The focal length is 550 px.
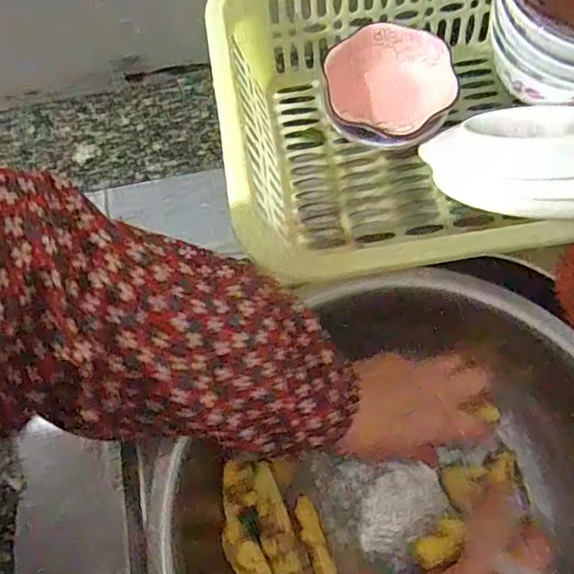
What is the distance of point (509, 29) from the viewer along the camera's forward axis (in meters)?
0.381

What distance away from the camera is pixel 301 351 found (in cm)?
32.5

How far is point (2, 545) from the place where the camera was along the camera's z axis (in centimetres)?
35.2

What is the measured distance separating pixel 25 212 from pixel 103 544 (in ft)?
0.789

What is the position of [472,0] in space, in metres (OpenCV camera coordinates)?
(0.149, -0.231, 0.445)

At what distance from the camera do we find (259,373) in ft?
0.971

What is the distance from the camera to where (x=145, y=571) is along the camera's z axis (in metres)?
0.355

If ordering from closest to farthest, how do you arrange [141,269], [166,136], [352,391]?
[141,269] < [352,391] < [166,136]

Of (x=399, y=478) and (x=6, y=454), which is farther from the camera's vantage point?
(x=399, y=478)

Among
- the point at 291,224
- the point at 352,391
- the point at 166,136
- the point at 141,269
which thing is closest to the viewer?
the point at 141,269

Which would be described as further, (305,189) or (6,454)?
(305,189)

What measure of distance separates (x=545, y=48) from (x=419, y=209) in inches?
5.37

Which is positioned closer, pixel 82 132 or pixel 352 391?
pixel 352 391

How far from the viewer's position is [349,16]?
0.441m

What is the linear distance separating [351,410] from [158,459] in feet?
0.437

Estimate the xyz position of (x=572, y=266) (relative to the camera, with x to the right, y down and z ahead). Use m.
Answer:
(0.216, -0.016, 0.417)

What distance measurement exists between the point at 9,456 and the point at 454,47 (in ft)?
1.532

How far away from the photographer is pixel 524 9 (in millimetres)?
365

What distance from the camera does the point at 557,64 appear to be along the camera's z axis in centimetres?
38.1

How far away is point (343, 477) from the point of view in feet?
1.537

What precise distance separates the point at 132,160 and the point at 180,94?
2.89 inches

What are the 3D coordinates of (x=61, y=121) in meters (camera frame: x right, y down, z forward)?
(-0.194, -0.143, 0.475)

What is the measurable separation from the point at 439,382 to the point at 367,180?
16.5 centimetres
